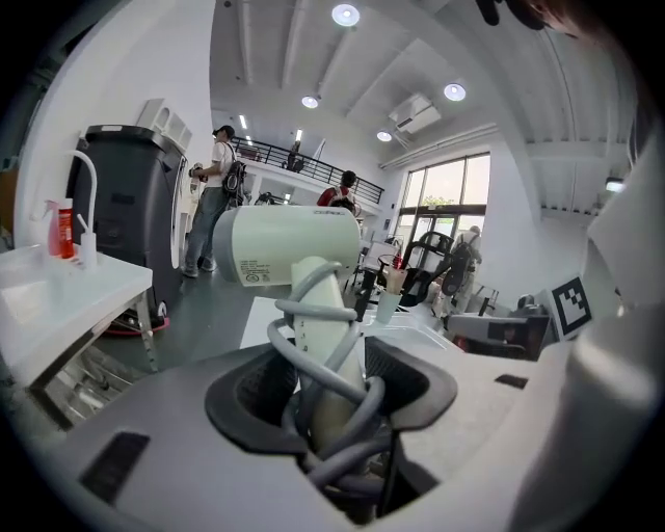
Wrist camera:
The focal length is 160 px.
Query: What is the distance between the camera and point (282, 161) in metres? Format: JSON
Result: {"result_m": 5.00}
Query: How distant is point (241, 132) from point (238, 147) in metres? Format: JSON
Result: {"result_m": 1.56}
Query: When you look at this picture and think about how far things are from the camera, which would you say is nearer, point (301, 162) or point (222, 314)? Format: JSON
Result: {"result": "point (222, 314)"}
Query: How much distance separates the camera from point (241, 132) in metres? Format: JSON
Result: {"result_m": 4.67}
Query: Checking: how far is point (451, 152) from my camera right now in metres? Format: JSON
Result: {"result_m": 3.64}
